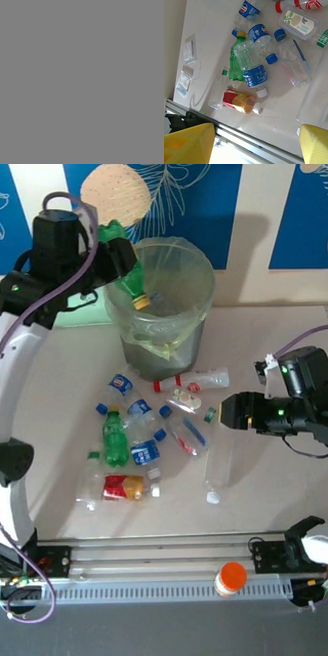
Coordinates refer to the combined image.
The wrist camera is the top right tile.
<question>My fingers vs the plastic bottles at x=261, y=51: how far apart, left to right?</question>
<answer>12 millimeters right</answer>
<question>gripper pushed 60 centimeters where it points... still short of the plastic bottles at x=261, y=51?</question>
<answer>no</answer>
